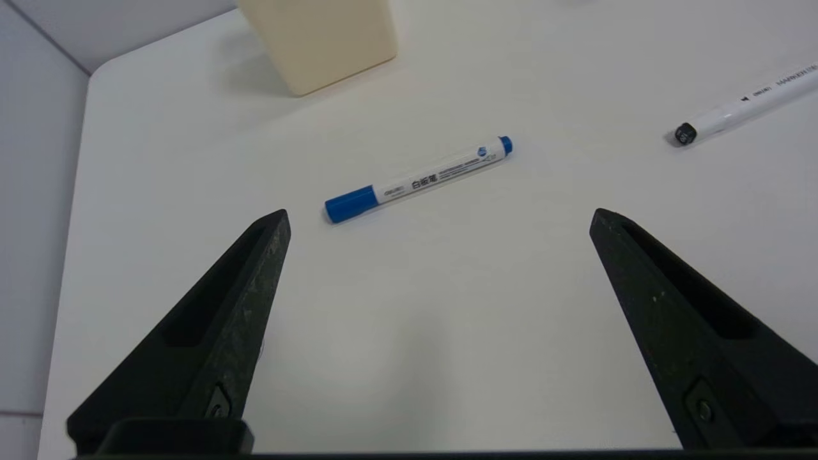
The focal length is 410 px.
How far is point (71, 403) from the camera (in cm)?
28.9
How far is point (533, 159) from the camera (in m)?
0.30
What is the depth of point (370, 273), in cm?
28.9
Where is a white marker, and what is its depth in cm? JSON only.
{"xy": [347, 205], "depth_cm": 30.6}
